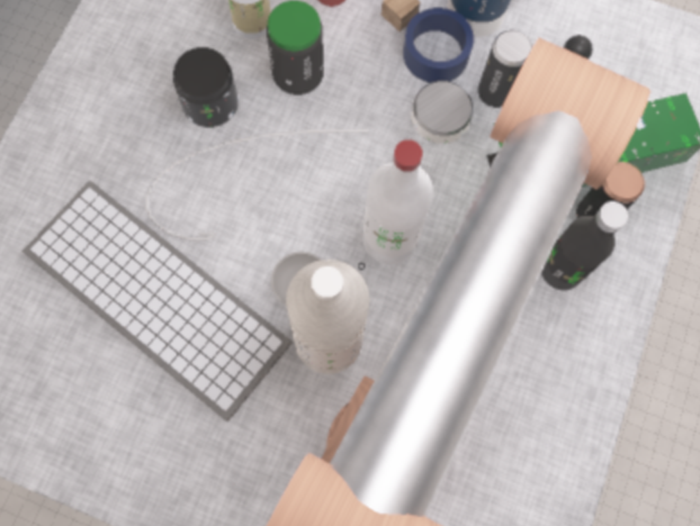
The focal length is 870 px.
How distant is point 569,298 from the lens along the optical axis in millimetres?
1172

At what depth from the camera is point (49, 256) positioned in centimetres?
115.7

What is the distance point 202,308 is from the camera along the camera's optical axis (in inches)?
44.96

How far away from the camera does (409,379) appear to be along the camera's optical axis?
693 millimetres

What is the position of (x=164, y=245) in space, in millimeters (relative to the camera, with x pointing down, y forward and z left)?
(-23, 1167, 247)

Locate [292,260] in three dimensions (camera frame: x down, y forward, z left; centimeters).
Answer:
(-0.4, 116.8, 7.7)

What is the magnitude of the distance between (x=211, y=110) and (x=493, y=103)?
396 millimetres

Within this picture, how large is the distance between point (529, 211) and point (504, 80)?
446 mm

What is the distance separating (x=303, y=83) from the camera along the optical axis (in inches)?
47.45

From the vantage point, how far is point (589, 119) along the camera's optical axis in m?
0.805

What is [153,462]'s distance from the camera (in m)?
1.107

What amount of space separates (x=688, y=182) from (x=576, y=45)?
0.815 feet

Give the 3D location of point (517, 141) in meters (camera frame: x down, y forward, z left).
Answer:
(-0.113, 0.807, -0.156)

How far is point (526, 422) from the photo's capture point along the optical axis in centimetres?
112.8

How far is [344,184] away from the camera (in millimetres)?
1209
